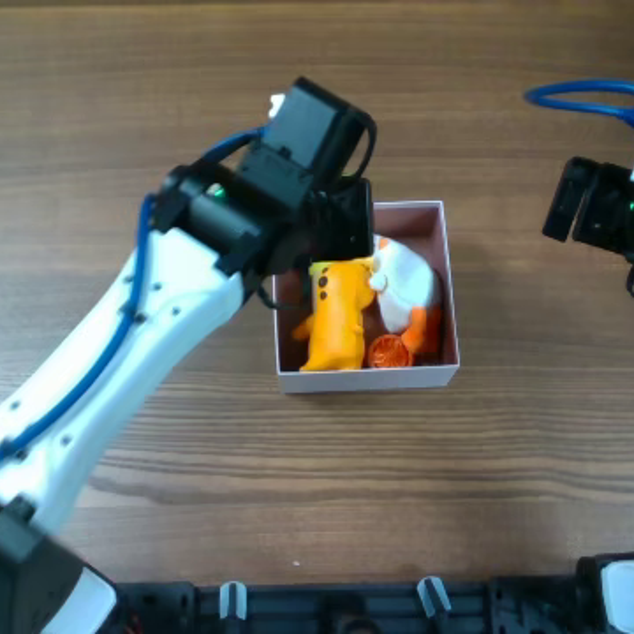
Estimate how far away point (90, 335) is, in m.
0.45
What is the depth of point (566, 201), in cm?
65.9
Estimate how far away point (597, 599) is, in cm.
69.5
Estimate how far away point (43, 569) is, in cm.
41.9
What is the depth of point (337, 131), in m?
0.54
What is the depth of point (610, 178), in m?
0.64
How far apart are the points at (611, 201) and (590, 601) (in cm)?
34.7
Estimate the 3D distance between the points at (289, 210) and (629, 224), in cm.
27.5
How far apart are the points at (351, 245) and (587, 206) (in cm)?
19.0
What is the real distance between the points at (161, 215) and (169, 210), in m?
0.006
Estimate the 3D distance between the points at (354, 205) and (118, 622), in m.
0.41
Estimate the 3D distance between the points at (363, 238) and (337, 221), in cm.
2.6
